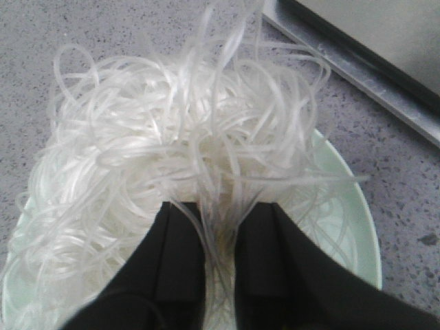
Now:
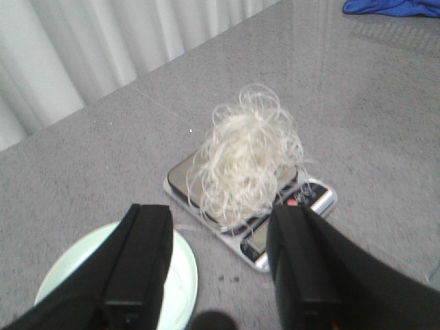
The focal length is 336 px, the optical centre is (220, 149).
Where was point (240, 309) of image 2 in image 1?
out of view
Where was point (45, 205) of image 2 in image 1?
[30, 53]
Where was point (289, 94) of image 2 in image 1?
out of view
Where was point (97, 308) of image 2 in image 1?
on the gripper
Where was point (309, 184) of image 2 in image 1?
out of view
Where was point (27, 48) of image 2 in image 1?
out of view
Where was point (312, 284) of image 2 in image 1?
on the gripper
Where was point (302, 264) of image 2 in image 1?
on the gripper
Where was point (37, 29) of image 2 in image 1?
out of view
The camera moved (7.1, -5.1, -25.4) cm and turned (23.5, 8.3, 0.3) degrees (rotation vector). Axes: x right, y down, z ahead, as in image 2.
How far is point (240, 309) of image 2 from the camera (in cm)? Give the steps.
Same point in image 1: out of view, so can't triangulate
Depth ≈ 36.3 cm
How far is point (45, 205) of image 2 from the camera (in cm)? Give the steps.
Same point in image 1: (30, 53)
Lens distortion: small
Corrected for the turn = (30, 53) rotated by (-23.5, -8.3, -0.3) degrees = (-33, 193)
Disparity in x = -33 − 45 = -78 px
Pixels from centre = -33 − 220 = -253 px
Depth = (focal length × move right − pixels from centre × move ahead) ÷ disparity = (336 × 7.1 − (-253) × (-25.4)) ÷ (-78) = (2385.6 − 6426.2) ÷ (-78) = -4040.6 ÷ (-78) = 51.8 cm
